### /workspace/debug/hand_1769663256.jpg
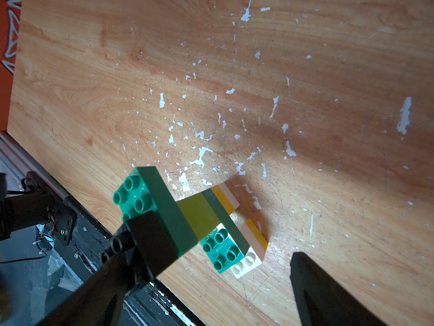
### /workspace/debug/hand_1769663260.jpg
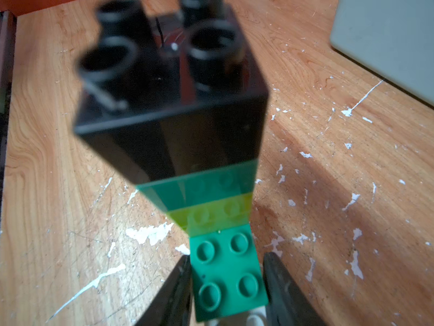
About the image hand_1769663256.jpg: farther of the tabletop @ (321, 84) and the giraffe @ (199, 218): tabletop
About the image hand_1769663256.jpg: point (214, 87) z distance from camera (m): 0.219
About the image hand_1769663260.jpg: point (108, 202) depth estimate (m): 0.170
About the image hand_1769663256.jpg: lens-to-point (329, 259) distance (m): 0.182
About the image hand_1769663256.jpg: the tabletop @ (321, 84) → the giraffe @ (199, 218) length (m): 0.161
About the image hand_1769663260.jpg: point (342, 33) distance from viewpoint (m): 0.223
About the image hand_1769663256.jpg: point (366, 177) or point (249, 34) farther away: point (249, 34)
